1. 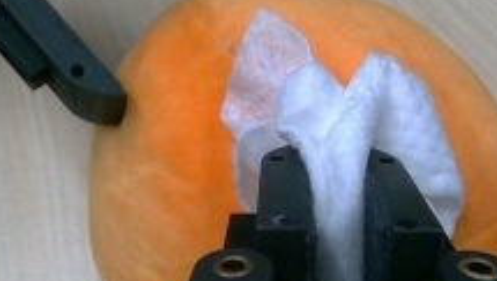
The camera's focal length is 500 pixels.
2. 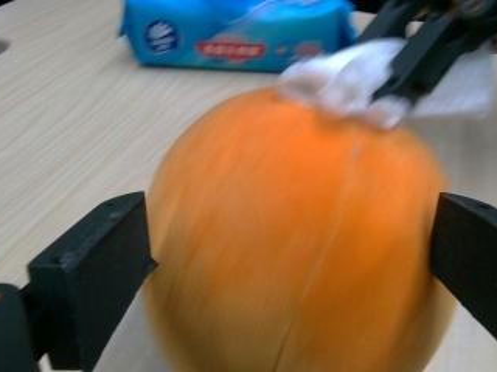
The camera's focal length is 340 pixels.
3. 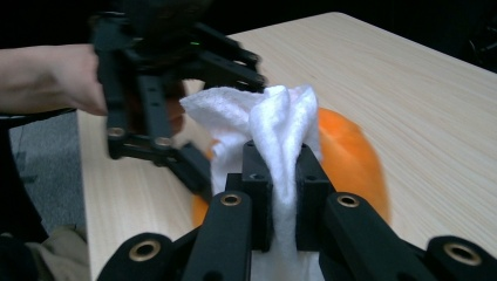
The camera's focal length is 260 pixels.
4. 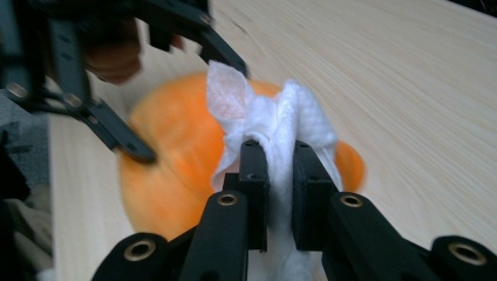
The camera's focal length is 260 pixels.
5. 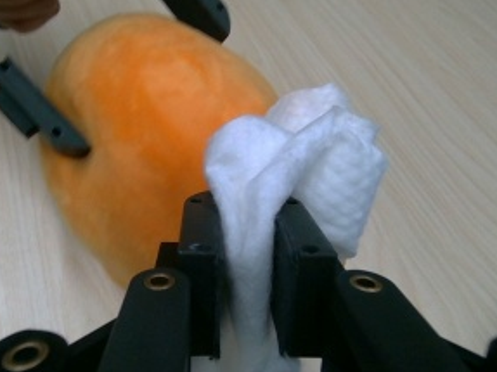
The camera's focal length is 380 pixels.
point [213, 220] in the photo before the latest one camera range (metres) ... 0.060
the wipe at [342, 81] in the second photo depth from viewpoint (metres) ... 0.111
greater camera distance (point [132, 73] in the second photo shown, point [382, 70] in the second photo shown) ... point [132, 73] in the second photo shown
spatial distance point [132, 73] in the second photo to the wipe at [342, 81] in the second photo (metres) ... 0.261
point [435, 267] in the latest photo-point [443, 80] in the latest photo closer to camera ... point [435, 267] in the latest photo
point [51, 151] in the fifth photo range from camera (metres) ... 0.151
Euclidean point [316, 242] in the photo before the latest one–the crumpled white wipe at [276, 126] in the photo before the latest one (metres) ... 0.043
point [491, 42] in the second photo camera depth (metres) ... 0.128
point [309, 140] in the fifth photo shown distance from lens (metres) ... 0.094
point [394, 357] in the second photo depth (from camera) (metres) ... 0.081
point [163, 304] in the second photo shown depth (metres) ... 0.089
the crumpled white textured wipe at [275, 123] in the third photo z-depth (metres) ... 0.088
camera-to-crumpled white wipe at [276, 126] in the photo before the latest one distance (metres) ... 0.097
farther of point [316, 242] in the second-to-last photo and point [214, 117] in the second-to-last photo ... point [214, 117] in the second-to-last photo
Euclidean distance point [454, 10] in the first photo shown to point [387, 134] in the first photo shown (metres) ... 0.215
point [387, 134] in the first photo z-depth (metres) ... 0.101
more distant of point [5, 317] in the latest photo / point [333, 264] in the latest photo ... point [5, 317] in the latest photo
